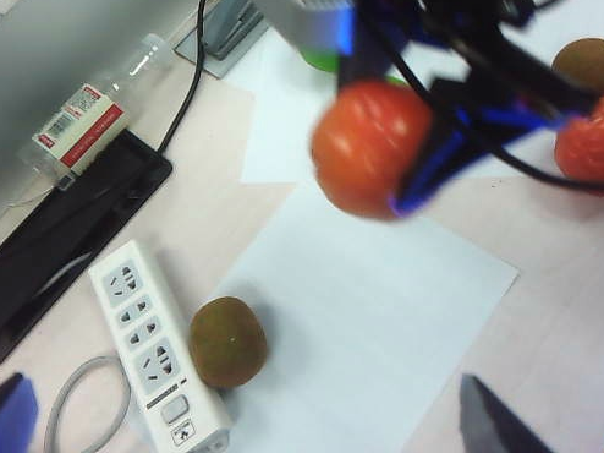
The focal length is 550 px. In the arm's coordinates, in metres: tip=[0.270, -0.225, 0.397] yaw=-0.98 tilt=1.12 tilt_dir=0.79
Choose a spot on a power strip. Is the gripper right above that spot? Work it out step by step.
Power strip: pixel (186, 419)
Spot straight below the gripper: below the picture
Offset right in the picture ~ -0.204 m
Offset up in the picture ~ 0.046 m
Picture right, in the arm's axes = (cos(yaw), sin(yaw)) = (cos(-0.98), sin(-0.98)) = (0.557, -0.830)
Picture up, in the arm's axes = (-sin(yaw), cos(yaw)) = (0.830, 0.557)
Move = offset right * picture right + offset up * picture up = -0.204 * (0.557, -0.830) + 0.046 * (0.830, 0.557) = (-0.075, 0.195) m
Target = tip + move = (0.270, -0.225) + (-0.075, 0.195) = (0.195, -0.030) m
Length of the move = sqrt((-0.075)**2 + 0.195**2) = 0.209 m
Lined up (within 0.02 m)? 0.209 >= 0.02, so no
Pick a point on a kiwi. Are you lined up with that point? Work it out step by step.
Kiwi: pixel (228, 342)
Spot straight below the gripper: below the picture
Offset right in the picture ~ -0.165 m
Offset up in the picture ~ 0.096 m
Picture right, in the arm's axes = (cos(yaw), sin(yaw)) = (cos(-0.98), sin(-0.98)) = (0.557, -0.830)
Picture up, in the arm's axes = (-sin(yaw), cos(yaw)) = (0.830, 0.557)
Move = offset right * picture right + offset up * picture up = -0.165 * (0.557, -0.830) + 0.096 * (0.830, 0.557) = (-0.012, 0.190) m
Target = tip + move = (0.270, -0.225) + (-0.012, 0.190) = (0.258, -0.035) m
Length of the move = sqrt((-0.012)**2 + 0.190**2) = 0.190 m
Lined up (within 0.02 m)? 0.190 >= 0.02, so no
